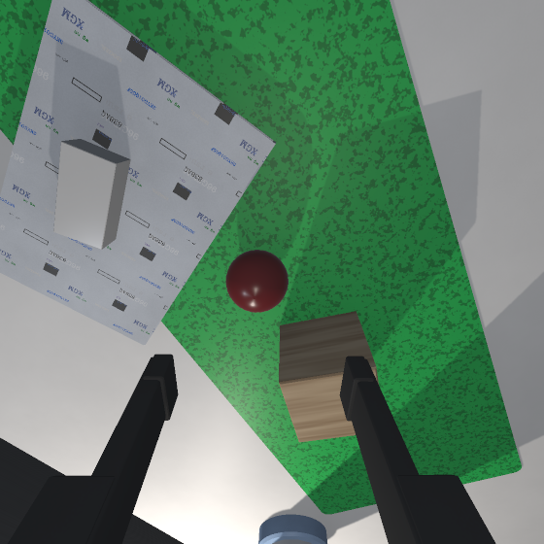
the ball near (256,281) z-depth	18.9 cm
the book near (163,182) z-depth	19.1 cm
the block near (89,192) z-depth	17.7 cm
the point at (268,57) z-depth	17.0 cm
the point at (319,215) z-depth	20.9 cm
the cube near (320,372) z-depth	19.7 cm
